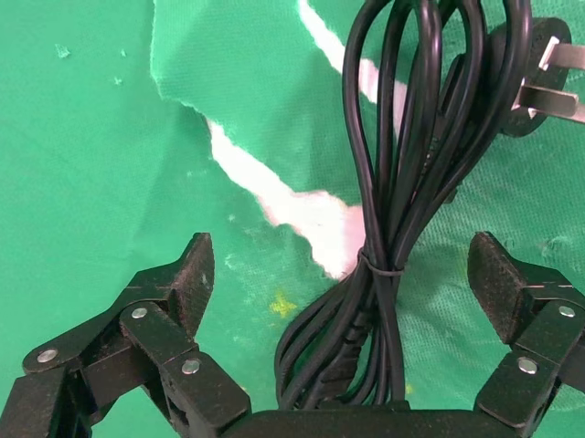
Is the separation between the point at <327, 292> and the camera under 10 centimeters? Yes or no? No.
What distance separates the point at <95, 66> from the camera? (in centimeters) The camera is 20.5 centimeters from the point at <95, 66>.
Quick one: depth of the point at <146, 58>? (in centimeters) Approximately 19.8 centimeters.
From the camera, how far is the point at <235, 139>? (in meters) Depth: 0.204 meters.
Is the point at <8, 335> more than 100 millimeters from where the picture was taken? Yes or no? Yes.
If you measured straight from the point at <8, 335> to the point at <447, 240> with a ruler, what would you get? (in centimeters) That's roughly 27.2 centimeters.
